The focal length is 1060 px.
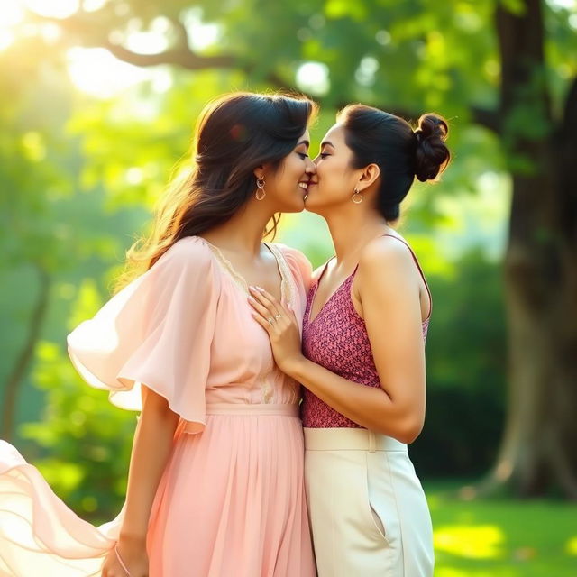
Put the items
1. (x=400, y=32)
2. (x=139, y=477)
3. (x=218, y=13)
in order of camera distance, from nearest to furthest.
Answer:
1. (x=139, y=477)
2. (x=400, y=32)
3. (x=218, y=13)

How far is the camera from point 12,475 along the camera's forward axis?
3373 mm

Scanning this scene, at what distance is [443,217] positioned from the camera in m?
12.1

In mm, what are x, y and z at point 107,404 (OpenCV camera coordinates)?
(-1922, 1232, 11297)

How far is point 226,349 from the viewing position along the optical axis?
339 cm

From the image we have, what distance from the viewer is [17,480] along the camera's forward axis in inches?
133

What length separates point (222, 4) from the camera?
40.9 feet

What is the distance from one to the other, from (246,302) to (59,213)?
24.1 m

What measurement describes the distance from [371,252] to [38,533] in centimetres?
137

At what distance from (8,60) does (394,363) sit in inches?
389

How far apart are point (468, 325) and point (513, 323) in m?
3.88

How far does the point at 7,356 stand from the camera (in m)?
26.0

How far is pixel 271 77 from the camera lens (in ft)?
38.7

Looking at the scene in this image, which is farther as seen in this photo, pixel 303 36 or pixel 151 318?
pixel 303 36

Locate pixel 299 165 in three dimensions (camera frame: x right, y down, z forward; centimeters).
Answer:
(4, -42, 366)

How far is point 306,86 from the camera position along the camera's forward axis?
40.7 ft

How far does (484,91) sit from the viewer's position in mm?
16234

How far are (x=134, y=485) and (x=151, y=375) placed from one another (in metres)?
0.35

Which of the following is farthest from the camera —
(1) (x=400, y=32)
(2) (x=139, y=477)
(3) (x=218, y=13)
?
(3) (x=218, y=13)

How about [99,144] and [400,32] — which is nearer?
[400,32]

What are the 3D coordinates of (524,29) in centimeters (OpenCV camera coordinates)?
(267, -294, 1205)

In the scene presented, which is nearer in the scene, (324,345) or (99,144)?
(324,345)

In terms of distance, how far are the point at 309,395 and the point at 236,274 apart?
489mm
